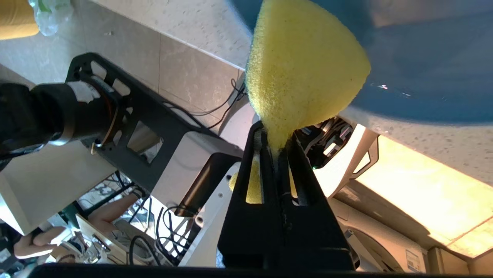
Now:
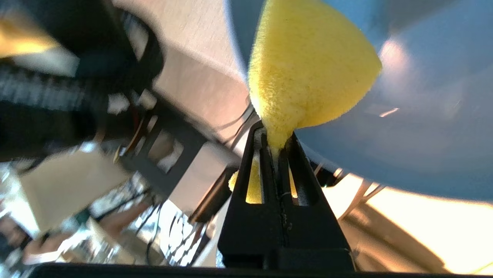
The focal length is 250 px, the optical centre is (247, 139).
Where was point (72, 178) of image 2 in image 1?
[54, 175]
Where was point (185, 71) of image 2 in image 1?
[165, 56]
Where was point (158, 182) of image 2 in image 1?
[140, 175]
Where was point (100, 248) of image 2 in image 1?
[91, 244]
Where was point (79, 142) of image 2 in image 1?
[44, 141]
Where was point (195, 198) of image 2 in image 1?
[181, 191]
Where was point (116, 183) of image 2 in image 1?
[101, 177]
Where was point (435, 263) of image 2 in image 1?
[421, 231]
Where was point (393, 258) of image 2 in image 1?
[380, 232]
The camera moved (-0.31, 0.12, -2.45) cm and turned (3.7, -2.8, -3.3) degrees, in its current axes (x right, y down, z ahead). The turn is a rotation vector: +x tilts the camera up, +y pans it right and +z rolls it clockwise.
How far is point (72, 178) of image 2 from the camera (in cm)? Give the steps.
In image 1: (54, 175)
Lens distortion: small
Corrected for the turn = (54, 175) rotated by (-3.7, 2.8, 3.3) degrees = (69, 179)
Disparity in x = 69 - 72 = -3 px, too small to triangulate
Depth by eye ~ 156.8 cm
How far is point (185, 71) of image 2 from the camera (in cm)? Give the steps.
In image 1: (165, 56)
Lens distortion: small
Corrected for the turn = (165, 56) rotated by (-3.7, 2.8, 3.3) degrees = (184, 71)
Disparity in x = 184 - 185 = -1 px, too small to triangulate
Depth by eye ~ 146.4 cm
